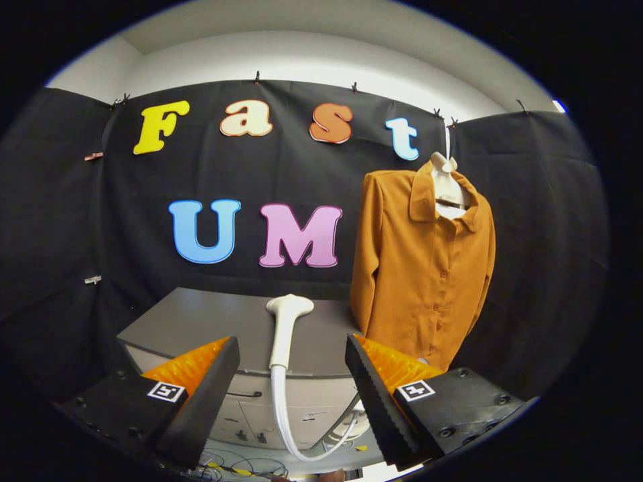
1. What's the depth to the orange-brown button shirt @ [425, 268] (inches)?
The range from the camera to the orange-brown button shirt @ [425, 268] is 18.5 in.
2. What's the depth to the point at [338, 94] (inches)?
The range from the camera to the point at [338, 94] is 35.0 in.
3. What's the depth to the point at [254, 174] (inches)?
The range from the camera to the point at [254, 174] is 34.4 in.
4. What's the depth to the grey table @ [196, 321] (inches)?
The range from the camera to the grey table @ [196, 321] is 16.4 in.
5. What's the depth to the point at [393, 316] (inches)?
The range from the camera to the point at [393, 316] is 17.9 in.
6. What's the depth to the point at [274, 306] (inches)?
The range from the camera to the point at [274, 306] is 19.5 in.
